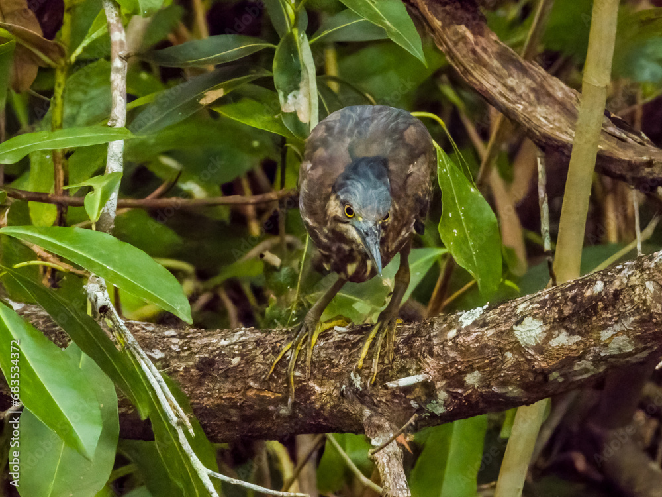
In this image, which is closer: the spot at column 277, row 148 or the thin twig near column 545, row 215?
The thin twig near column 545, row 215 is closer.
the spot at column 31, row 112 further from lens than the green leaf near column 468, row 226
yes
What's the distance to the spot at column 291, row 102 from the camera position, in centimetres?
Approximately 72.1cm.
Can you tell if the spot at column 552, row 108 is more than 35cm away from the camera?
yes
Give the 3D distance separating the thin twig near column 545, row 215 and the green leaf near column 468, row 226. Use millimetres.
Approximately 67mm.
